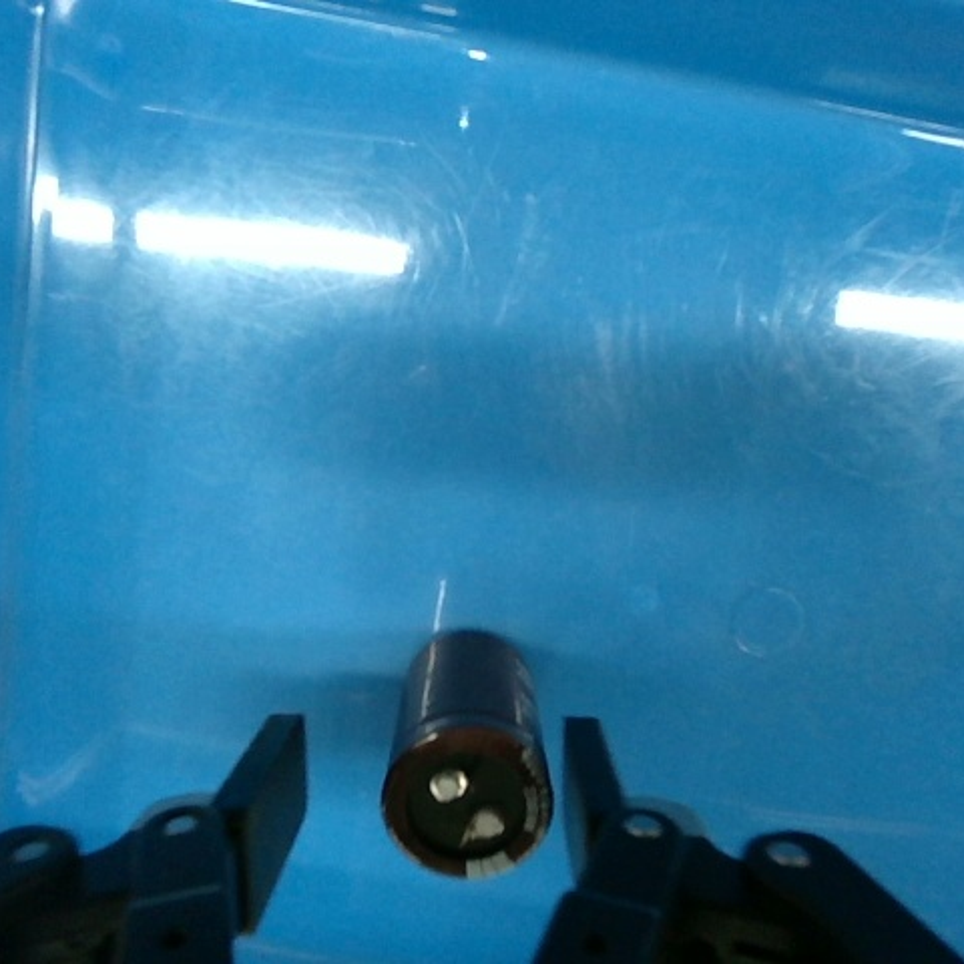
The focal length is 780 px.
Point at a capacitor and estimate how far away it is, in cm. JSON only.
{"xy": [468, 748], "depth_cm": 13.5}
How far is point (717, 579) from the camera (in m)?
0.18
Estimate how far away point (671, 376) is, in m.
0.17
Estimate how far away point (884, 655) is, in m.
0.18
